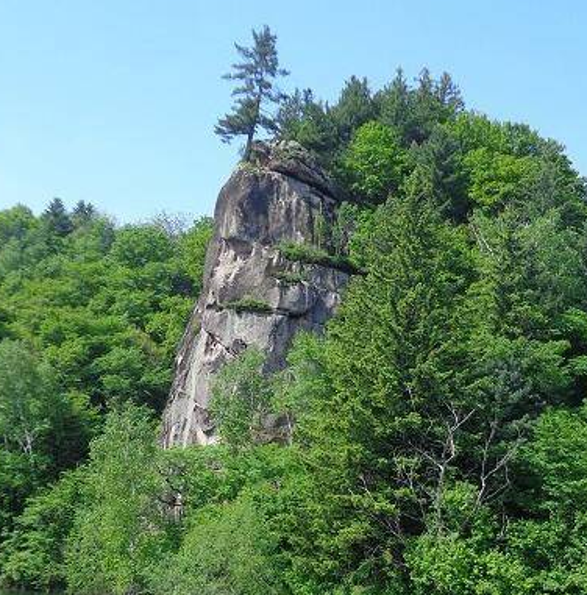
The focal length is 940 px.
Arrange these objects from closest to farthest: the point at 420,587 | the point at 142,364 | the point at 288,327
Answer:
1. the point at 420,587
2. the point at 288,327
3. the point at 142,364

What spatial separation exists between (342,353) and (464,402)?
19.0 ft

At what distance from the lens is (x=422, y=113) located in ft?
237

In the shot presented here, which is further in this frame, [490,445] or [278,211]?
[278,211]

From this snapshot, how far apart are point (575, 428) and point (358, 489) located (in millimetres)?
9174

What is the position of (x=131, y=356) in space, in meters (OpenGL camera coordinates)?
(-11.66, -4.31, -67.82)

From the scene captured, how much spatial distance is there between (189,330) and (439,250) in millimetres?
27093

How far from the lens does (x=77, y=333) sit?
70.9 metres

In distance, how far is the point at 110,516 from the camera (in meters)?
47.4

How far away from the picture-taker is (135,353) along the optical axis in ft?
224

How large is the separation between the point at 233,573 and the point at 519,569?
11676mm

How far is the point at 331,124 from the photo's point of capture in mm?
70253

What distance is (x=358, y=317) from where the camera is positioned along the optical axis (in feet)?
132

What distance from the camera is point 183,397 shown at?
59735 millimetres

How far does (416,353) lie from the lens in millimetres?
37119

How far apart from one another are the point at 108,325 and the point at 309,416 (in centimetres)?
3556

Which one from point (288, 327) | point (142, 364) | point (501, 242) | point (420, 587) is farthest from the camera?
point (142, 364)

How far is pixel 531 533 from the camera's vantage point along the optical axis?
34.0 m

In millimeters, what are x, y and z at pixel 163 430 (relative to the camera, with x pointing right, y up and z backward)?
(-8540, -8700, -61136)

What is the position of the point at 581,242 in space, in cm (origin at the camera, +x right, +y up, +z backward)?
(1648, 311, -5362)

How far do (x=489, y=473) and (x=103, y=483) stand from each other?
22.7m

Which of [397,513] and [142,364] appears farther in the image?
[142,364]
